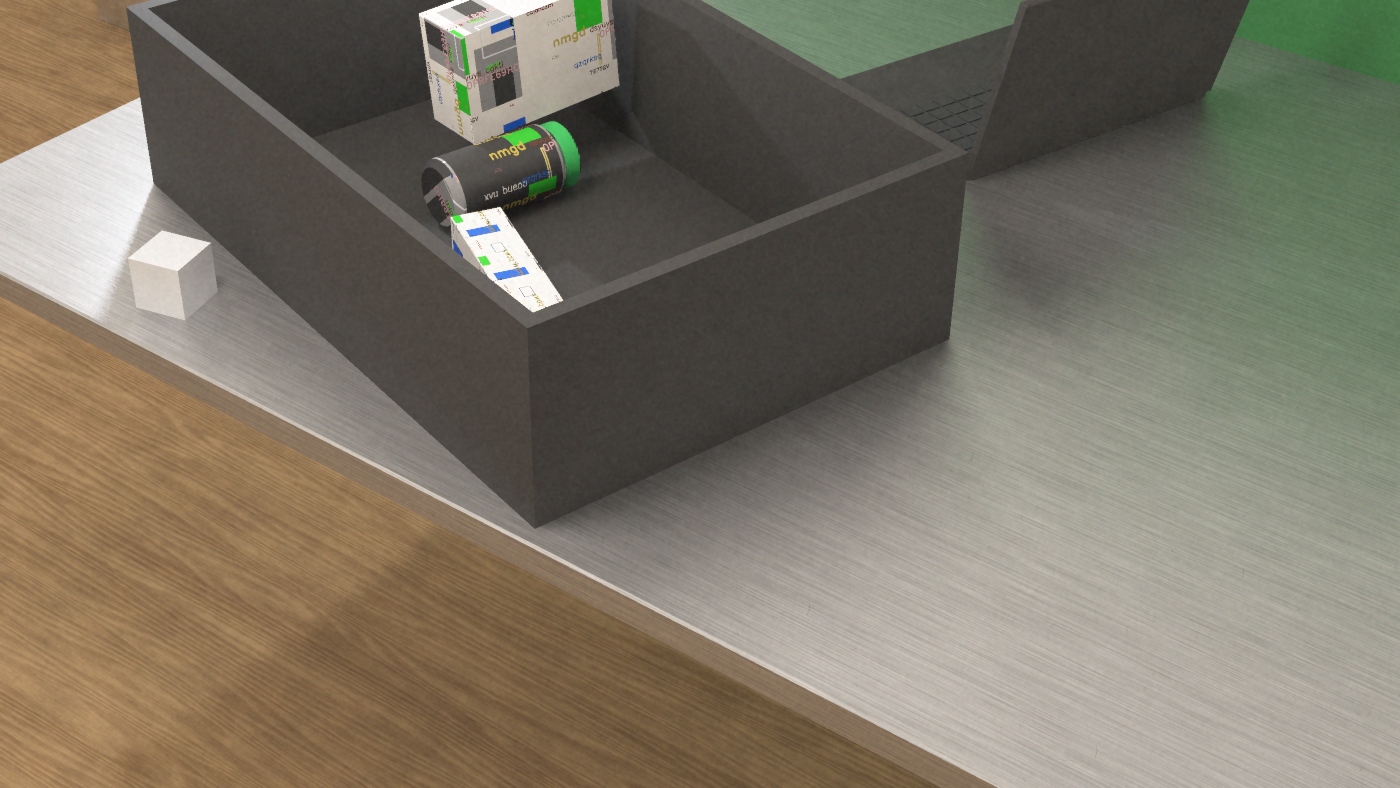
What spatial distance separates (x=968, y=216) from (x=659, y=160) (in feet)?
0.936

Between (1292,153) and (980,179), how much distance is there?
11.85 inches

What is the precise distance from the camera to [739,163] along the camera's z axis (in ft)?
5.869

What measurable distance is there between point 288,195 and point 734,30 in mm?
396

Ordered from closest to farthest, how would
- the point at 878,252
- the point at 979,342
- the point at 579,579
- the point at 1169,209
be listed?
1. the point at 579,579
2. the point at 878,252
3. the point at 979,342
4. the point at 1169,209

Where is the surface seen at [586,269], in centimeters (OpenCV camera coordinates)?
(-9.5, -10.4, 173.3)

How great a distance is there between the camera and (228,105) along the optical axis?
5.374 ft

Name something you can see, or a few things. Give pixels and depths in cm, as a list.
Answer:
- box (515, 60): 176.3 cm
- laptop (1059, 75): 182.9 cm

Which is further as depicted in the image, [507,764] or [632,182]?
[507,764]

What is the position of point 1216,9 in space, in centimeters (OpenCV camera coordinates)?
(47.3, -35.2, 190.4)

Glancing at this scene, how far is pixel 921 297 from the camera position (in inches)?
63.52

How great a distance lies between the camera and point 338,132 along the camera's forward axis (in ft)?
6.289

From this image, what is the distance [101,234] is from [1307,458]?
3.296 feet

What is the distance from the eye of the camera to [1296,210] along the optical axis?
72.36 inches

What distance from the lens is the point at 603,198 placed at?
182.8 centimetres

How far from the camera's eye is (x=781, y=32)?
2110 millimetres

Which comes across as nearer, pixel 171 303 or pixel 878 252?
pixel 878 252

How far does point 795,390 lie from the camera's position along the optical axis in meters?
1.570
